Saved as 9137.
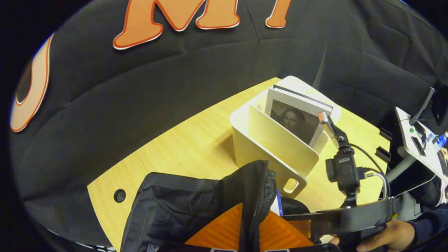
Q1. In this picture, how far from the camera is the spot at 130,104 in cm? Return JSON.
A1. {"estimate_cm": 43.5}

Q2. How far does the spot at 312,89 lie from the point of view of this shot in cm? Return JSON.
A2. {"estimate_cm": 52.3}

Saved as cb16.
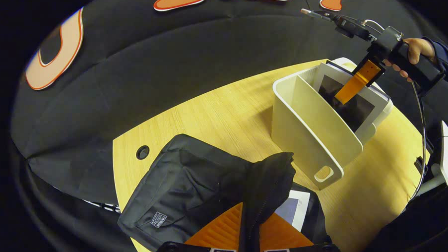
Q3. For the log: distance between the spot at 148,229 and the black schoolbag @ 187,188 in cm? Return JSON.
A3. {"estimate_cm": 13.8}

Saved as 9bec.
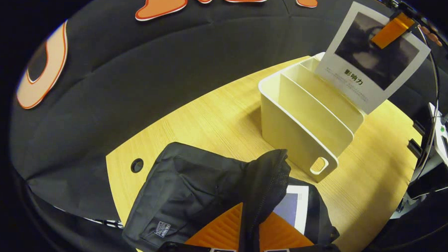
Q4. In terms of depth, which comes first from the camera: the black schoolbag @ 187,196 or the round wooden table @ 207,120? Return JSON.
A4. {"estimate": "black schoolbag"}

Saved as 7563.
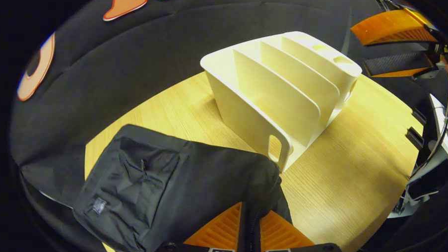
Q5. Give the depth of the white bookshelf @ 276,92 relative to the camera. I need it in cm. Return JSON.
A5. {"estimate_cm": 30.4}

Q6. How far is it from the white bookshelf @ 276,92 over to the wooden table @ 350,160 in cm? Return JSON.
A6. {"estimate_cm": 26.0}

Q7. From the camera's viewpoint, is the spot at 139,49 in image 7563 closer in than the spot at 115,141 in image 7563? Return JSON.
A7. {"estimate": false}

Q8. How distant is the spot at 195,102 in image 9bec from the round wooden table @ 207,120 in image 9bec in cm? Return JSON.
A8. {"estimate_cm": 13.1}

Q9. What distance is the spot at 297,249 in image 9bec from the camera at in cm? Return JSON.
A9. {"estimate_cm": 5.1}

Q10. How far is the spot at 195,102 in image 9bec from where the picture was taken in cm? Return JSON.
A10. {"estimate_cm": 62.9}

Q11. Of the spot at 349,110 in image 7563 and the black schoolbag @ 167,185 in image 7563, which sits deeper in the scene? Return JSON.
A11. {"estimate": "spot at 349,110 in image 7563"}

